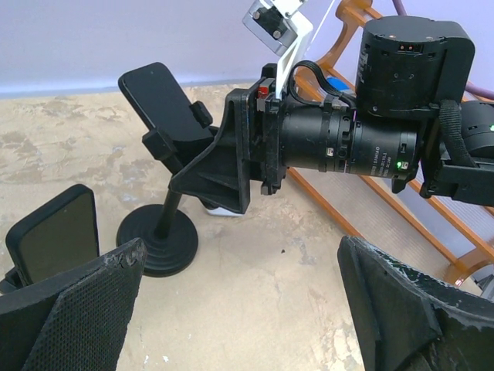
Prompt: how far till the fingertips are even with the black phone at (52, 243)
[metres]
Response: 0.070 m

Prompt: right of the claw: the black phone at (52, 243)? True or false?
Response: false

